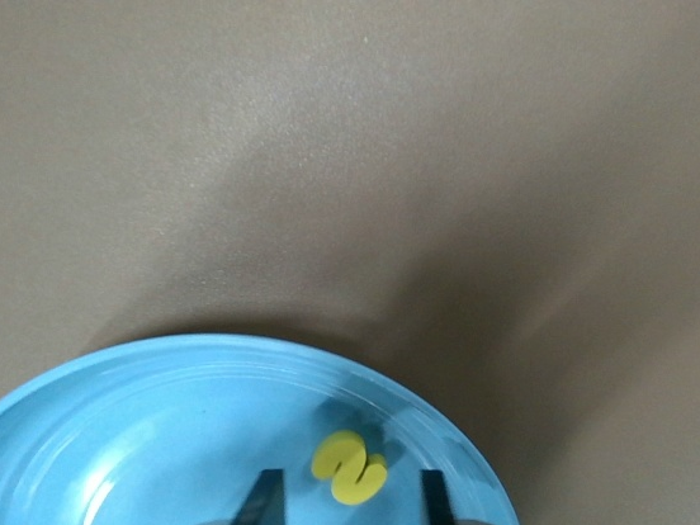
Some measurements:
Relative move from jaws to the blue plate at 164,420, in m? Digits only. Positive means left and up and forward. (0.062, 0.026, 0.000)
